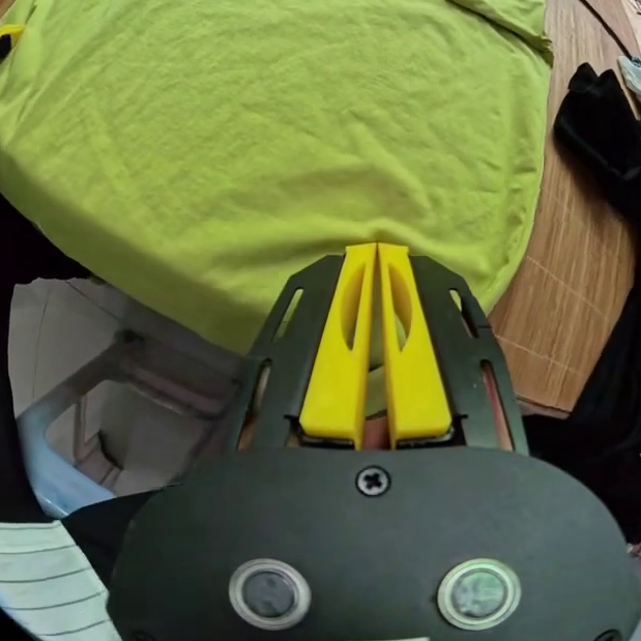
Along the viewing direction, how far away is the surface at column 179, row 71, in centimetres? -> 12.2 cm
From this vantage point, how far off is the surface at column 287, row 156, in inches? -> 5.4 in
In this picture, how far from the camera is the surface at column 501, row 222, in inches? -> 6.1 in
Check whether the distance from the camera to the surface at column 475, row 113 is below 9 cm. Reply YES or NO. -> NO
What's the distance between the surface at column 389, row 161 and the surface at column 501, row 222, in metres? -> 0.086 m
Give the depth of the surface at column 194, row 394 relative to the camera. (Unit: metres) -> 0.518 m
